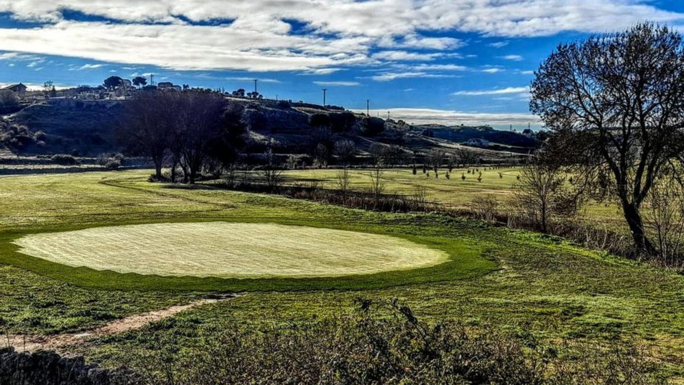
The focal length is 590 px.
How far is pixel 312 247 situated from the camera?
79.3 ft

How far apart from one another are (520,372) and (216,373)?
4017mm

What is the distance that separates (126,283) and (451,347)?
37.4ft

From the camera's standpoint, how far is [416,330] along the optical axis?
9.80 meters

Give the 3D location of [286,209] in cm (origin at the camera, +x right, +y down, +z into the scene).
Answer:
(-382, 115, 4072)

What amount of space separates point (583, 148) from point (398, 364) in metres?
25.1

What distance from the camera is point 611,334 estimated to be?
12.3 meters

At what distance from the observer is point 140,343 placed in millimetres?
11117

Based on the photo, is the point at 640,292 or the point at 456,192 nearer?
the point at 640,292

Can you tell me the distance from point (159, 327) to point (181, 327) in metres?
0.45

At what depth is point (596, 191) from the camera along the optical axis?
98.3ft

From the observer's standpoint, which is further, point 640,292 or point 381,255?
point 381,255

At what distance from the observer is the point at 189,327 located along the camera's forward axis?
482 inches

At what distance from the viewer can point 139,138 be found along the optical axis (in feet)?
237

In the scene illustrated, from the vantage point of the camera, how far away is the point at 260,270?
19.1m

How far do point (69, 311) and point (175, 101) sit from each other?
5995 cm

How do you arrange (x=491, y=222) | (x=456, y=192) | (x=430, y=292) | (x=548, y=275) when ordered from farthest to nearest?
(x=456, y=192) → (x=491, y=222) → (x=548, y=275) → (x=430, y=292)

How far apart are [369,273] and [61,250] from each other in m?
12.0

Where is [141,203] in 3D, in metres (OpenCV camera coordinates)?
(-15.13, 0.86, 44.16)

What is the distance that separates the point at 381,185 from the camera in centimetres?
6431

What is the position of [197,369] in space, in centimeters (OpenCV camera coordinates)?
(-205, 252, 832)

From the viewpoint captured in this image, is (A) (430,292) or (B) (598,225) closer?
(A) (430,292)

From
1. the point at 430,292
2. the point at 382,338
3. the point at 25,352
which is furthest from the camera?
the point at 430,292
